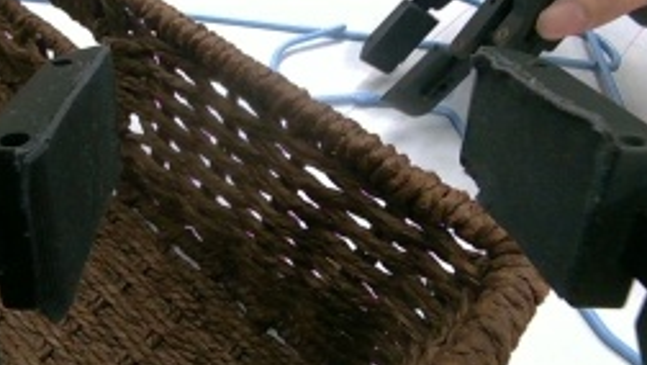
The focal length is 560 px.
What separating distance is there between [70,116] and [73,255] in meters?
0.021

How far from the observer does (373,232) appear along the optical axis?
0.150 meters

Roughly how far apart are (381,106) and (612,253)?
0.228 metres

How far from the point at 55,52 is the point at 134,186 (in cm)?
6.6

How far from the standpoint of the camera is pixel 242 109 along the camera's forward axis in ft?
0.520

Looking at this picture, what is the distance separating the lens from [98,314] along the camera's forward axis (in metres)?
0.215

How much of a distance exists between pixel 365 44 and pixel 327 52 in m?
0.030

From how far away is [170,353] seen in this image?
0.211m

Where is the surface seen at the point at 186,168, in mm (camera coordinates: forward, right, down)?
(194, -49, -5)

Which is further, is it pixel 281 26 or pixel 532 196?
pixel 281 26

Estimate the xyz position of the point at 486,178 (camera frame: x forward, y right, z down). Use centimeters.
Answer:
(11.1, 3.1, -0.1)

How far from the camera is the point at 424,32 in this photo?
0.302 metres

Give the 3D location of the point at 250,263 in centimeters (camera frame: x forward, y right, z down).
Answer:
(20.5, -2.7, 2.9)

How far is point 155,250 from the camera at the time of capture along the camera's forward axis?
0.768 feet

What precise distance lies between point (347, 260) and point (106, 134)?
3.34 inches

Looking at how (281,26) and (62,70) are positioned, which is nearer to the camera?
(62,70)

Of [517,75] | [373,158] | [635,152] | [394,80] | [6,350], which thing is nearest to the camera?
[635,152]

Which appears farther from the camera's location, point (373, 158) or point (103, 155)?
point (373, 158)

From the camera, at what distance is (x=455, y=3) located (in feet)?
1.225

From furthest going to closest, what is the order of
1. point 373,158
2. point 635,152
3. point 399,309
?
point 399,309 > point 373,158 > point 635,152

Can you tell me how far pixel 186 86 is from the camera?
6.71 inches

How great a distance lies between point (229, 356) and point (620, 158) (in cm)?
17.0

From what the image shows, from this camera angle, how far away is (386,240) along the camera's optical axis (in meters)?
0.148
